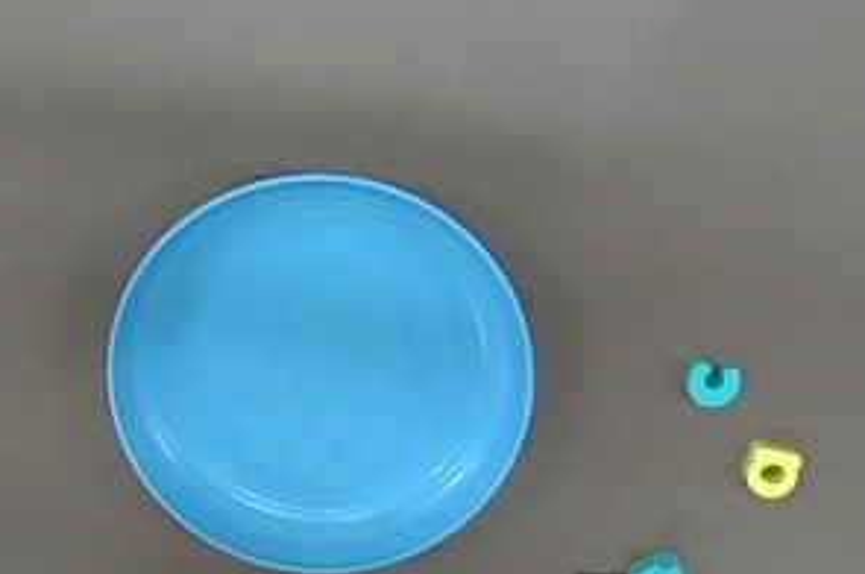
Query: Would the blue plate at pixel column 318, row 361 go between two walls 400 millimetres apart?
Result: Yes.
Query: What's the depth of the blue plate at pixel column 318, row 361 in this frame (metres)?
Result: 0.547
